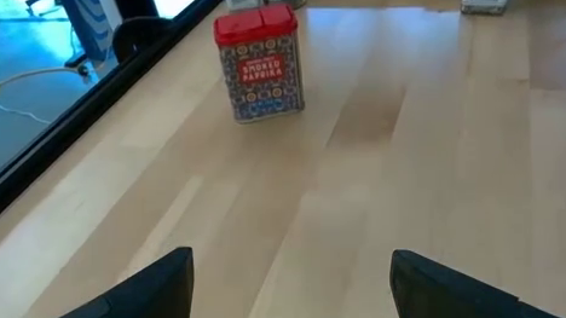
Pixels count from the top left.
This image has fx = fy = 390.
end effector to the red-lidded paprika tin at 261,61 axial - 0.236 m
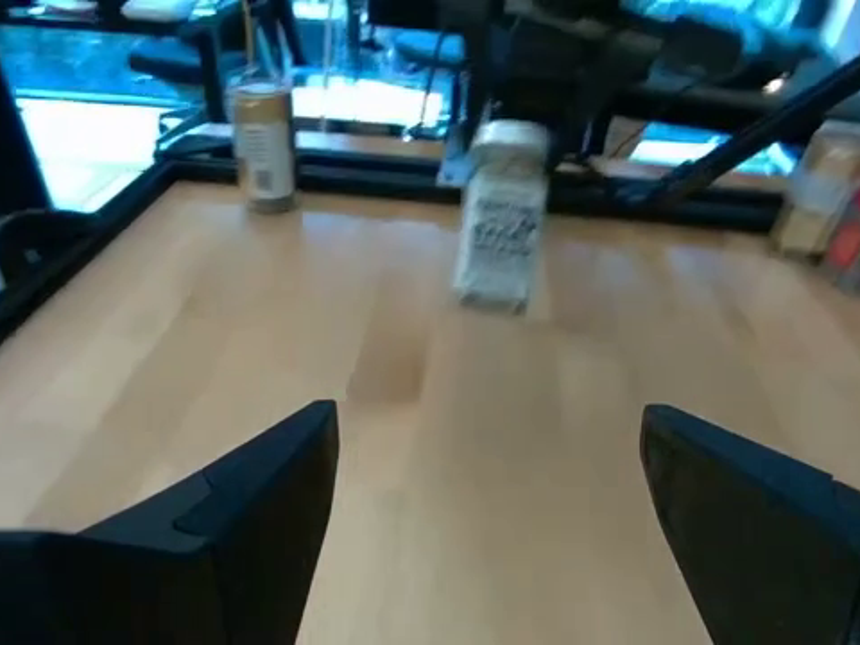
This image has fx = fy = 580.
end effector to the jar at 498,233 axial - 0.216 m
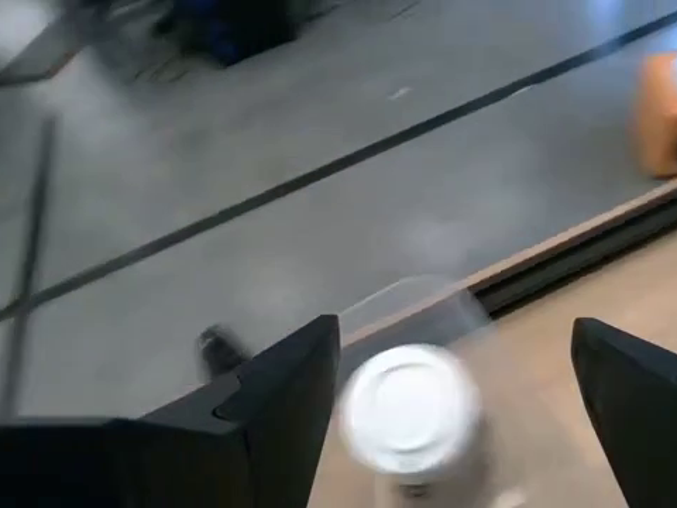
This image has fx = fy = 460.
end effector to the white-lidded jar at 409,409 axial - 0.030 m
